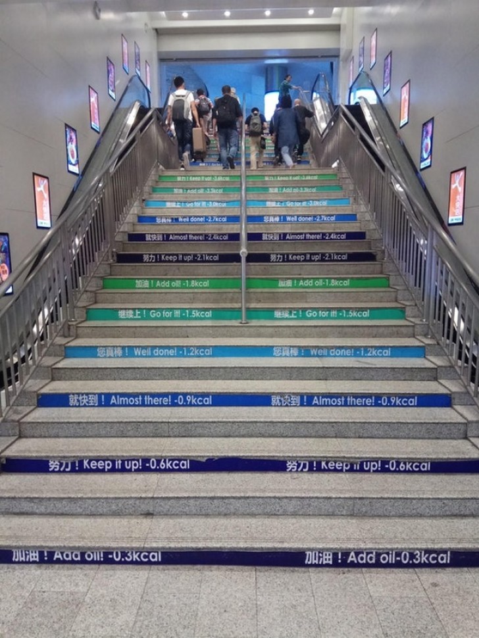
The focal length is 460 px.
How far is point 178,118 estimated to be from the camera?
8055 mm

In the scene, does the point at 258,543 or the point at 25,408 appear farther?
the point at 25,408

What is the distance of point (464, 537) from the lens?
247 cm

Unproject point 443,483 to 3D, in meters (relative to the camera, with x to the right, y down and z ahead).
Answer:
(1.23, 0.99, 2.76)

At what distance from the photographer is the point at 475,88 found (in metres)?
4.57

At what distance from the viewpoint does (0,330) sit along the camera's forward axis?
316 centimetres

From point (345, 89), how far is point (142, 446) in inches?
531

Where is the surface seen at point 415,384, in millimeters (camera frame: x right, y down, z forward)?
(1325, 493, 3447)

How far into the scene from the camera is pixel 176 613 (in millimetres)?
2121

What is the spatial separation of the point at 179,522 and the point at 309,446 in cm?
94

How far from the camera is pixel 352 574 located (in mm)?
2375

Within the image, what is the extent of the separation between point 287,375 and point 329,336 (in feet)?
2.31

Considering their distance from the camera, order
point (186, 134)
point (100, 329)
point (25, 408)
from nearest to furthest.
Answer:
point (25, 408)
point (100, 329)
point (186, 134)

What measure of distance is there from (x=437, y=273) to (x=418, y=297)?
434 mm

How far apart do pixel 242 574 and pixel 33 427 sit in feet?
5.70

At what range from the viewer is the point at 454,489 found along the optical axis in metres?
2.69

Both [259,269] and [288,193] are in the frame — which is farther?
[288,193]

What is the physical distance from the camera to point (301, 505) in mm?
2672

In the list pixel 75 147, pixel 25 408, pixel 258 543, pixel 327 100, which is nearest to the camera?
pixel 258 543

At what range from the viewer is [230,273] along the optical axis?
483cm

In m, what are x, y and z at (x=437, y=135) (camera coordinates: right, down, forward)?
(2.46, -2.28, 5.69)

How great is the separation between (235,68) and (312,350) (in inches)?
770
